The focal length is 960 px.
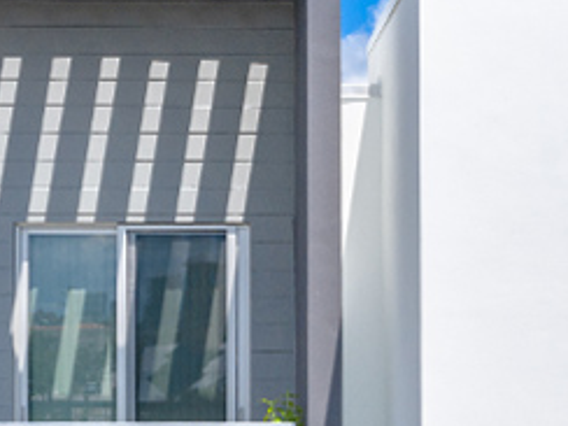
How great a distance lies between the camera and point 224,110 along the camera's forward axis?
7.41 metres

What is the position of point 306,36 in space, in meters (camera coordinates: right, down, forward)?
(0.14, -1.11, 6.18)

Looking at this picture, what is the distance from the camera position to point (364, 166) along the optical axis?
717cm

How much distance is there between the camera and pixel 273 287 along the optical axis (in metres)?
7.27

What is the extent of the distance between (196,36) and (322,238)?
2256mm

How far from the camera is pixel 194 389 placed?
282 inches

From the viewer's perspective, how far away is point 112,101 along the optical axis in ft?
24.2

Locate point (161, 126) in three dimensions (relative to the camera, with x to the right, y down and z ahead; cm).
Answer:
(-93, -65, 739)

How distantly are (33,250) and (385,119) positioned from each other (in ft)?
9.30

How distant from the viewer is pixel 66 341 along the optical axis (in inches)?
284

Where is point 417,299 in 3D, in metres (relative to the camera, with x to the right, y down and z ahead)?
(0.77, 0.50, 5.51)

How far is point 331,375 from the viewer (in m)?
5.98

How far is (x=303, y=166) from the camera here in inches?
248

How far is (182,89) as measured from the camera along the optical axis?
24.3ft

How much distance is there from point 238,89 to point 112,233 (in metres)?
1.46

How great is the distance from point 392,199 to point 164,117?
6.56ft

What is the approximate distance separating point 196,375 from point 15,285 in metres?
1.53
